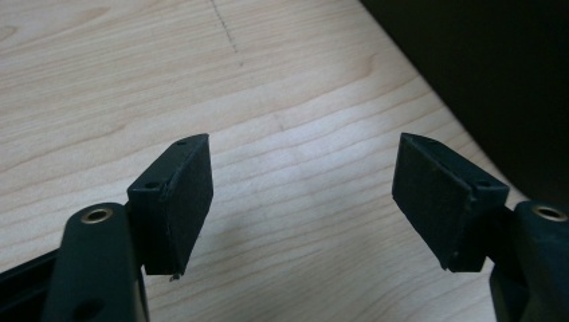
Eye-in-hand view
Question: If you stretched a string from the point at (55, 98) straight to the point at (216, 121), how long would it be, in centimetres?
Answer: Close to 8.2 cm.

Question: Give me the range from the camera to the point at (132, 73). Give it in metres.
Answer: 0.152 m, roughly.

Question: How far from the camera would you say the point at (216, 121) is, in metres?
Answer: Close to 0.139 m.

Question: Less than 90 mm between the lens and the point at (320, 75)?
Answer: no

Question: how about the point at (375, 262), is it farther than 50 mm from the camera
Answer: yes

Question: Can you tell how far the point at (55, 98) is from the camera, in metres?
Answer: The depth is 0.143 m.

